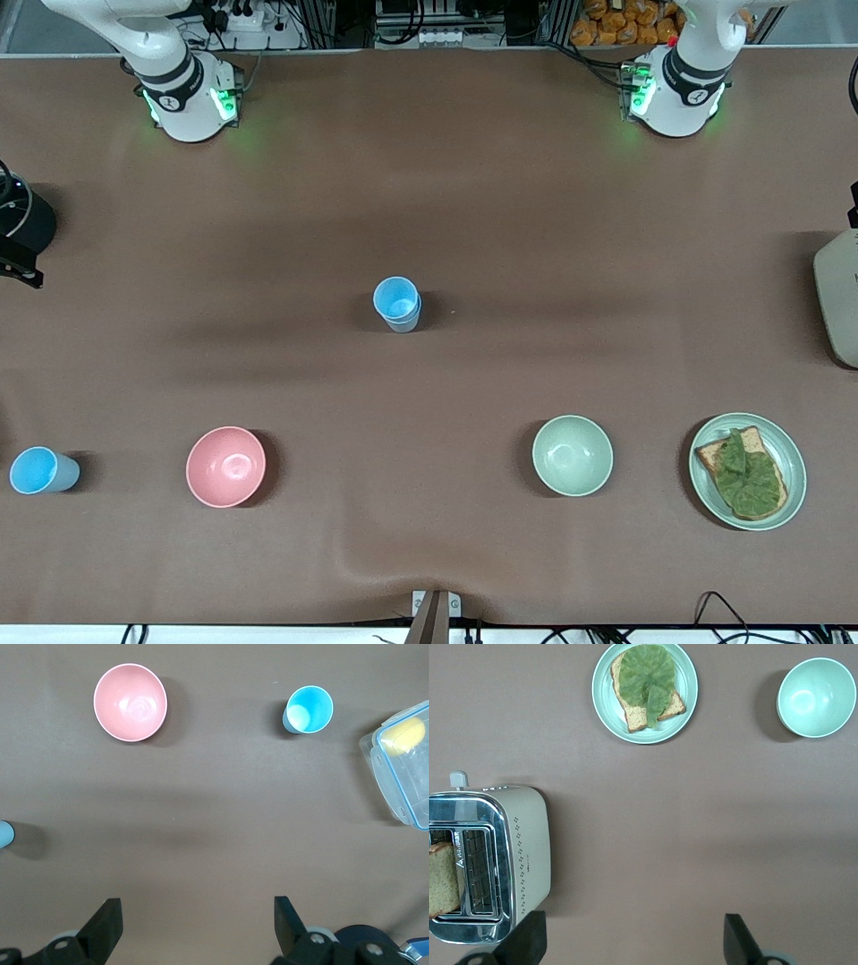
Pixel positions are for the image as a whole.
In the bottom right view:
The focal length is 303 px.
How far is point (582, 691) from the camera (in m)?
0.59
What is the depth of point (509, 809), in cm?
47.5
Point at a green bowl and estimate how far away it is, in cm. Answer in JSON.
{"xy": [816, 698], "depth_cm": 56.5}
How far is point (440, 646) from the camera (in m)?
0.59
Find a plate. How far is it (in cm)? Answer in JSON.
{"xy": [684, 678], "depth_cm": 57.2}
